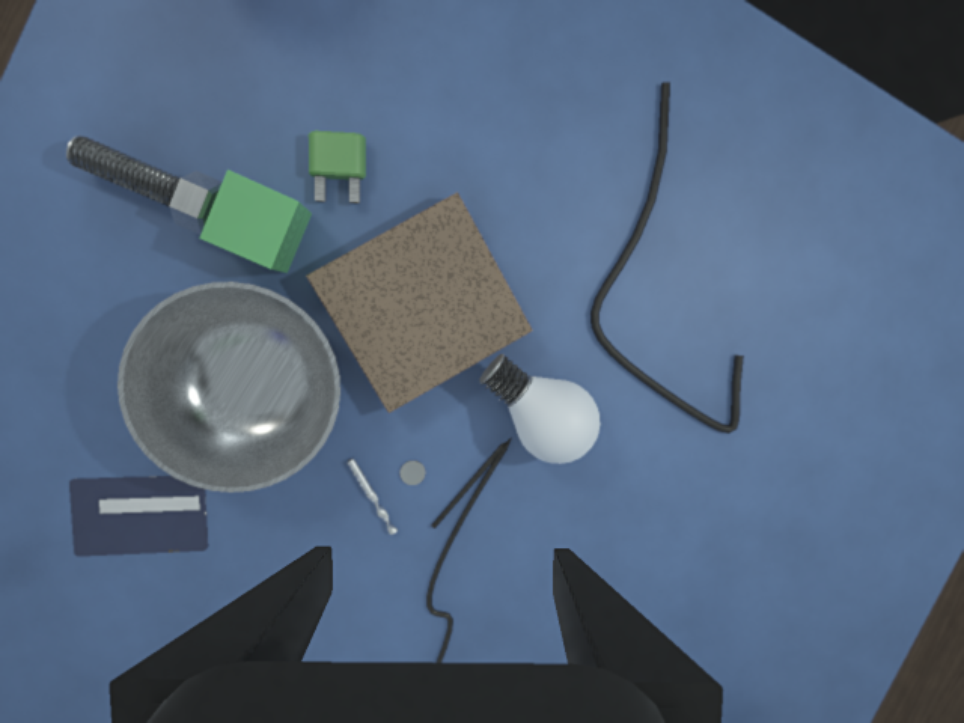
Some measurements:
Is the bulb at (546, 411) to your left, gripper-wise?
1) No 2) Yes
1)

gripper has to go left to reach the bowl at (229, 386)?
1) No 2) Yes
2)

What advance is still needed to bring the fingertips level with the spot at pixel (393, 237)?
1) 12.2 inches 2) 5.8 inches 3) 3.9 inches 4) 8.4 inches
4)

Looking down the gripper's axis, how far ahead of the tips is the coin at (413, 472)?
1) 9.3 inches 2) 19.8 inches 3) 2.1 inches 4) 4.4 inches
1)

Which is closest to the pincers, the box at (420, 302) or the charger at (336, 160)?
1) the charger 2) the box
2)

how far r the fingers from the drill bit at (369, 493)
1) 9.7 inches 2) 4.7 inches
1)

how far in front of the tool tip is the bowl at (229, 386), along the approach
1) 13.5 inches 2) 20.9 inches 3) 8.7 inches
3)

